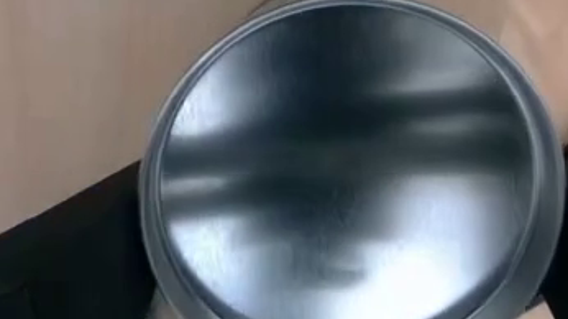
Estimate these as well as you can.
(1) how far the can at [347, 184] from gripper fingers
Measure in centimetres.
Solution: 2.6 centimetres.
